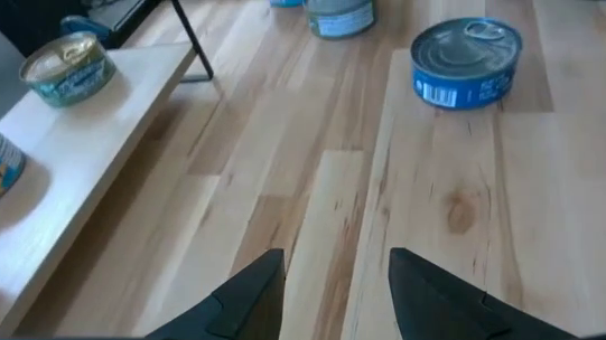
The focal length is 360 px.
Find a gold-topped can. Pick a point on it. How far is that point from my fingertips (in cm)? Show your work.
Where the fingertips would meet: pixel (341, 267), depth ≈ 11.0 cm
Gold-topped can: pixel (67, 71), depth ≈ 35.4 cm
Forward = object depth - fingertip depth = 35.4 - 11.0 = 24.4 cm
Right of the fingertips ≈ -24.7 cm
Down from the fingertips ≈ -15.0 cm
Distance = sqrt(forward^2 + right^2 + down^2) = sqrt(24.4^2 + (-24.7)^2 + (-15.0)^2) = 37.8 cm
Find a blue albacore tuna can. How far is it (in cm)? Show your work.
Pixel: (466, 49)
Edges: (413, 63), (515, 63)
Size in the image = 515 - 413 = 102 px
Actual size ≈ 7.6 cm
Depth = focal length * actual size / size in the image = 360 * 7.6 / 102 = 26.8 cm
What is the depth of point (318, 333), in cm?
21.8
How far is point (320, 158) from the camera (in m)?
0.305
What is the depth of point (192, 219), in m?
0.298
